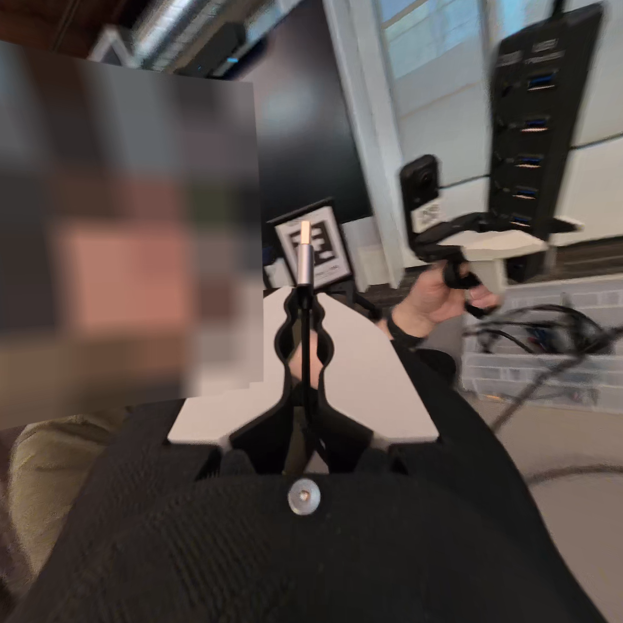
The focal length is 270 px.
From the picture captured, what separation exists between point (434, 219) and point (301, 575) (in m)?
0.365

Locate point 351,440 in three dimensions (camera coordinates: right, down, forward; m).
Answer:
(0.010, 0.033, 0.069)

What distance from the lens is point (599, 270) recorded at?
6.147ft

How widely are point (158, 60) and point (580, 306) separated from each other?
11.930ft

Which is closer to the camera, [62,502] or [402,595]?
[402,595]

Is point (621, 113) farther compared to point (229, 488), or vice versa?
point (621, 113)

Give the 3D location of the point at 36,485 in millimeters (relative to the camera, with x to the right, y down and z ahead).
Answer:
(-265, 168, 262)

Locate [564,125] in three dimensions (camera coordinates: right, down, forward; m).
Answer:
(0.151, -0.111, 0.162)

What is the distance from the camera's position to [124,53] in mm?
2431

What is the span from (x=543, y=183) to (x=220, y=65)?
183.4 centimetres

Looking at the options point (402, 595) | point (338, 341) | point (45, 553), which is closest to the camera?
point (402, 595)

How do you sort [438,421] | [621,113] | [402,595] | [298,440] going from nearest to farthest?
[402,595] → [438,421] → [298,440] → [621,113]

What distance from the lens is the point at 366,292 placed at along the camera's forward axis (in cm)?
295.0

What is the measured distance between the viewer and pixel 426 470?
2.31 inches

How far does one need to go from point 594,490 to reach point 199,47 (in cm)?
357.1

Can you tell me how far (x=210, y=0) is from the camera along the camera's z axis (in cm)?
202.8

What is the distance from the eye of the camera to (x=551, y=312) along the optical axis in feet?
1.627

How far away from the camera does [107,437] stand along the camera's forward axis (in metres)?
0.303

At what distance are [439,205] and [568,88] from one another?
0.581 feet

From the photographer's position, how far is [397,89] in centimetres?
236.2

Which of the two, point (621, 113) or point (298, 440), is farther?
point (621, 113)

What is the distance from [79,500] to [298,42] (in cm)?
170.5

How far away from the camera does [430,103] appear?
7.565 ft
